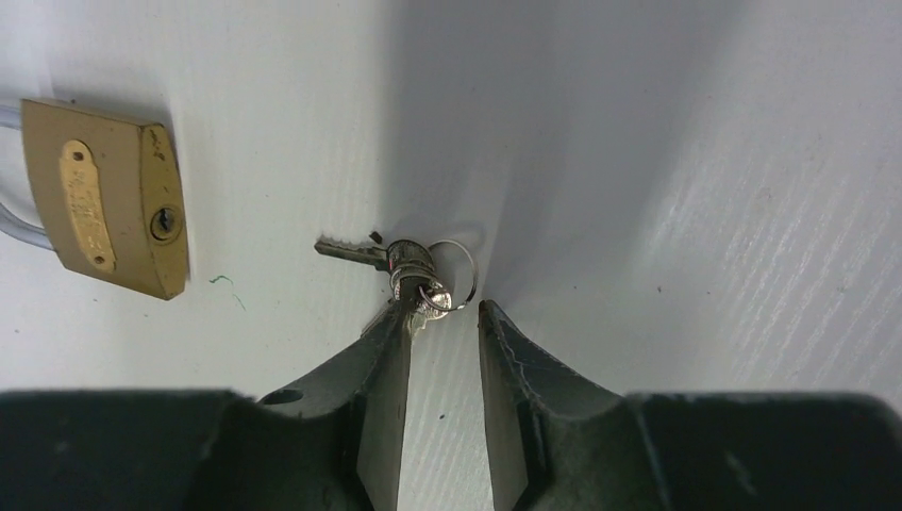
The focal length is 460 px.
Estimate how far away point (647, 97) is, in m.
0.116
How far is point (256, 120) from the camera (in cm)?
14.9
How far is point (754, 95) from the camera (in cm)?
11.0
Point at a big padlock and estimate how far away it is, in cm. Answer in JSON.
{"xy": [101, 165], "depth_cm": 15.4}
